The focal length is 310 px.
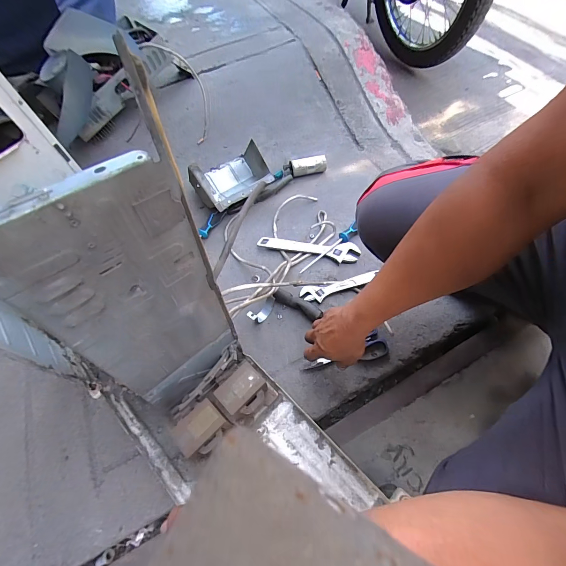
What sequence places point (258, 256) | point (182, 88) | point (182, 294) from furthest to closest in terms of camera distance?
1. point (182, 88)
2. point (258, 256)
3. point (182, 294)

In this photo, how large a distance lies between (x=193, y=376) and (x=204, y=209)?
483 mm

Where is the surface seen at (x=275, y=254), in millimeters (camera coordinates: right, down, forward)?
(-19, -71, 750)

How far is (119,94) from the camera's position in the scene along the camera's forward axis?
2.751 ft

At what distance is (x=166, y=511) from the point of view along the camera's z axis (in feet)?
1.69

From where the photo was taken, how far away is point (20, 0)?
81.1 cm

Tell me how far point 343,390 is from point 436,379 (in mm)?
192

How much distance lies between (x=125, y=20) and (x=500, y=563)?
4.304 feet

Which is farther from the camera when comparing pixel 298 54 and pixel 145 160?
pixel 298 54

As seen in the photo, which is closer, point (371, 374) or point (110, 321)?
point (110, 321)

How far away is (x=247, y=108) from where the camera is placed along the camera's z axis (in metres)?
0.94

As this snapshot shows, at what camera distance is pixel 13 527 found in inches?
19.57

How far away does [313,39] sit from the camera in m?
1.04

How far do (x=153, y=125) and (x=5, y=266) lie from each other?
151 mm

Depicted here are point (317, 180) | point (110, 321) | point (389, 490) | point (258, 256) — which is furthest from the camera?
point (317, 180)

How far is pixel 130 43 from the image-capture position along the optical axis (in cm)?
85.3

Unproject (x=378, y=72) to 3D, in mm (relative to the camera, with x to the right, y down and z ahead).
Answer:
(320, -706, 1025)

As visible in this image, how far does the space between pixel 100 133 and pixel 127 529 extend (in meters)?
0.95

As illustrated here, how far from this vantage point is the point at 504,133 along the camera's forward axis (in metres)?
1.11

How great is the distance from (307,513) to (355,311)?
0.36 metres

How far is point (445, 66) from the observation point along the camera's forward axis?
1263 millimetres

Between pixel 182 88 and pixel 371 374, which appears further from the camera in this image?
pixel 182 88

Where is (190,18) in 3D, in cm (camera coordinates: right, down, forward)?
(-37.0, -105.9, 122.1)
